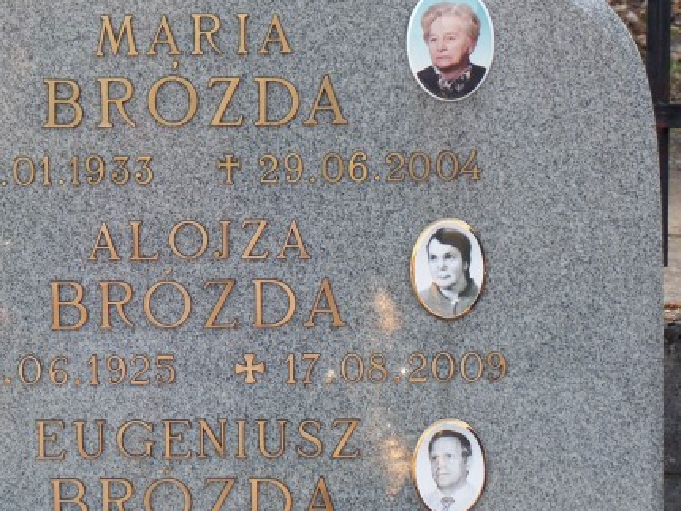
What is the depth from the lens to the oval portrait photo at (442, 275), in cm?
347.3
